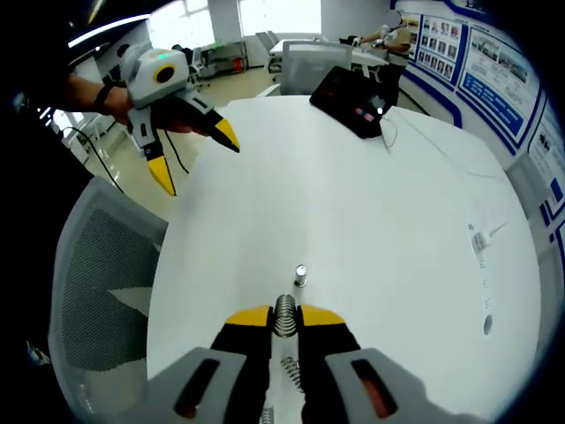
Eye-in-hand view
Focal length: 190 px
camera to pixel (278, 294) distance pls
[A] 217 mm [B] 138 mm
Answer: A
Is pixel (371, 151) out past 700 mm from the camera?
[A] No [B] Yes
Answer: A
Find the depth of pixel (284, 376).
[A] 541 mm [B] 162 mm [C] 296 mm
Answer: B
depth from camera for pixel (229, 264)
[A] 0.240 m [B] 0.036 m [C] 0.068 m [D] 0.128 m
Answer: A
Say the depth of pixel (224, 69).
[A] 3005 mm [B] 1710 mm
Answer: A
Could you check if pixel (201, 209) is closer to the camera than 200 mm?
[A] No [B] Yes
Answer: A
